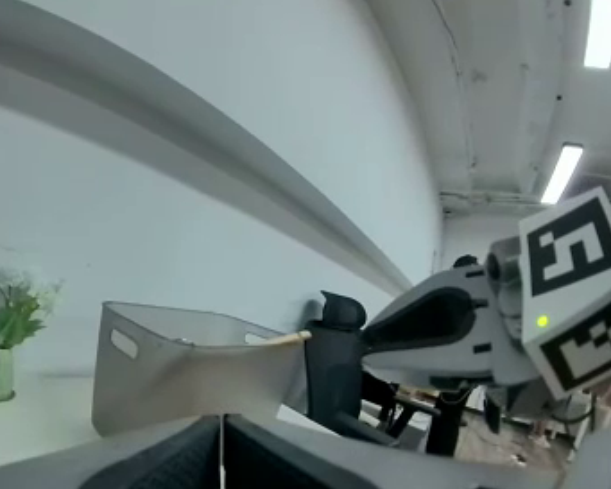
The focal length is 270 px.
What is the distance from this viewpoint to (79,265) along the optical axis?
0.47 m

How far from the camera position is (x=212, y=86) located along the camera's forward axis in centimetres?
61.0

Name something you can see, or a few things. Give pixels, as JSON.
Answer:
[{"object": "hanger", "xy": [298, 337]}]

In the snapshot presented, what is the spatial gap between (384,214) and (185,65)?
1.51 m

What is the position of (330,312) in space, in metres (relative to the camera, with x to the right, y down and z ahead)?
(0.126, 0.319, 1.293)

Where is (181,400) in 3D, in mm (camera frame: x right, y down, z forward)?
(-143, 194, 274)

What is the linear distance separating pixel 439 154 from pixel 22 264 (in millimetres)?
4090

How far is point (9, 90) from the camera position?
1.045ft

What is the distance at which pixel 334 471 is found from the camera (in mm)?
61

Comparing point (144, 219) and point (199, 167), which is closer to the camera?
point (144, 219)

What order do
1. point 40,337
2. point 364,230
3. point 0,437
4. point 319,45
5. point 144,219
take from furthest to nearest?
1. point 364,230
2. point 319,45
3. point 144,219
4. point 40,337
5. point 0,437

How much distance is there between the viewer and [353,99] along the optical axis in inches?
55.23

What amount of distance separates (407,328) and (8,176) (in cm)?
72.1

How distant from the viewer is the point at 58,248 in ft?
1.40

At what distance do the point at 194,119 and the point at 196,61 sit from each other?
159 mm

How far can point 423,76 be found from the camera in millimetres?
2361

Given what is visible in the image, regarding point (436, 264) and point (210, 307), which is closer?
point (210, 307)

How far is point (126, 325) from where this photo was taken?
0.982 ft
